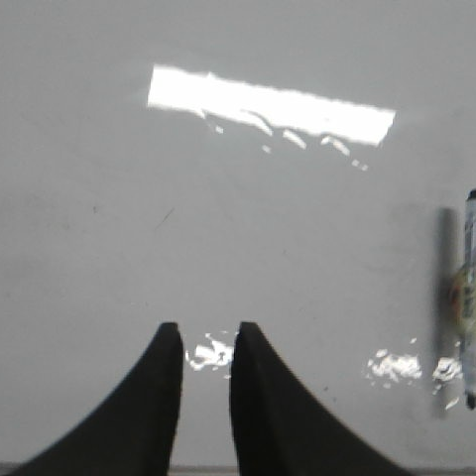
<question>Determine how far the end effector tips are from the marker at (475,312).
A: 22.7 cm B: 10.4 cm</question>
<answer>A</answer>
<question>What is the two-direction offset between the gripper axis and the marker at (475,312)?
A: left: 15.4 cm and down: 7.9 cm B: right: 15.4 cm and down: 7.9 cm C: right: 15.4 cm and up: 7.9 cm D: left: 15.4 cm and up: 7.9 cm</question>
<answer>B</answer>
